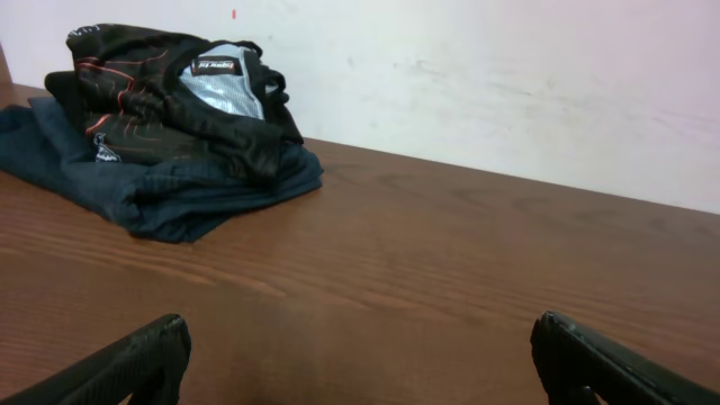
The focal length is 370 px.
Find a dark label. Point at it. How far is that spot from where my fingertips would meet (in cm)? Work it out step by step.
Where the fingertips would meet: at (358, 332), depth: about 9.5 cm
Dark label: at (208, 65), depth: about 39.7 cm
Ahead = object depth - fingertip depth = 39.7 - 9.5 = 30.2 cm
Right of the fingertips: about -16.7 cm
Down from the fingertips: about -18.4 cm
Straight-line distance = sqrt(ahead^2 + right^2 + down^2) = sqrt(30.2^2 + (-16.7)^2 + (-18.4)^2) = 39.1 cm
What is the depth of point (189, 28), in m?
0.54
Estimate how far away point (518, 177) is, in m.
0.64
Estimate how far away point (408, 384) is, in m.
0.27
